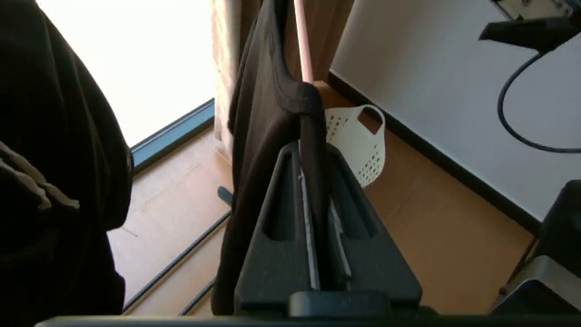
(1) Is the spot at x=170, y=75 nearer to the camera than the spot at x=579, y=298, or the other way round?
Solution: That would be the spot at x=579, y=298.
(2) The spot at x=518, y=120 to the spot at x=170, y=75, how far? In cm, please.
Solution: The distance is about 149.6cm.
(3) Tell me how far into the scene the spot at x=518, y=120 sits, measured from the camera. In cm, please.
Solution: About 122.7cm from the camera.
